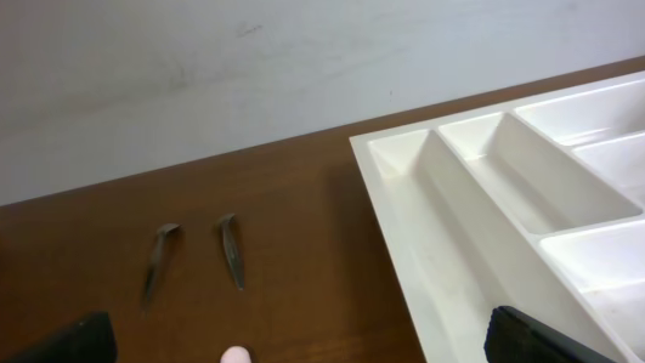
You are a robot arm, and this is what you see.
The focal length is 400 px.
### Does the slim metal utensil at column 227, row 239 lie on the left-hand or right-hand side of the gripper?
I'm going with left.

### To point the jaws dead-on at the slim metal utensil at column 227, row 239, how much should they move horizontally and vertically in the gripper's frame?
Move 0.083 metres to the left and 0.164 metres down.

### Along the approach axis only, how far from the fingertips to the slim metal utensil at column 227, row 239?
Looks like 0.290 metres.

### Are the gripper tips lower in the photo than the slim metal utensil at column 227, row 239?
Yes.

